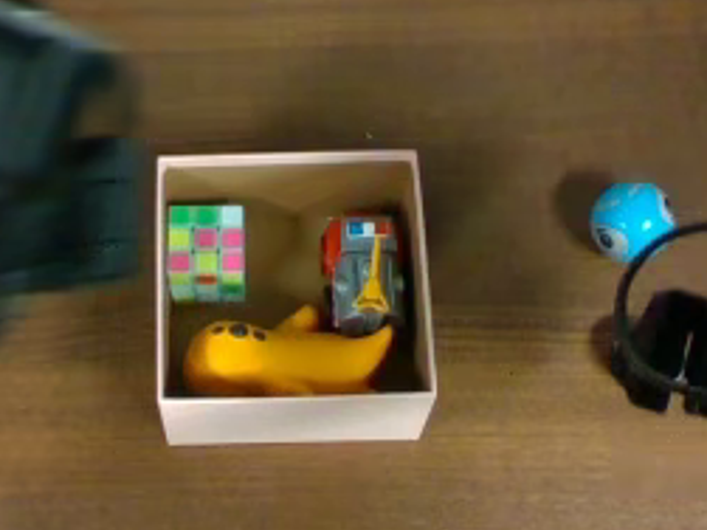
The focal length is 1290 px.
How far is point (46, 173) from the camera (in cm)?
46.6
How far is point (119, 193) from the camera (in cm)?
58.9
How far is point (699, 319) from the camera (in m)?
0.697
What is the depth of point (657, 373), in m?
0.697
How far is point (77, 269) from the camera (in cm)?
57.5
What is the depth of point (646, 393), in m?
0.695
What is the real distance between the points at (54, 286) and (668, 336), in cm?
33.5
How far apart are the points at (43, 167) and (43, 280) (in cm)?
12.0
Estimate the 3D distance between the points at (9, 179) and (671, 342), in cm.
39.8
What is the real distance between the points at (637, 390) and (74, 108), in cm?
37.5
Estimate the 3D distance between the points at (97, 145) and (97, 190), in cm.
2.1
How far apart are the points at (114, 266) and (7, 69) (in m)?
0.183
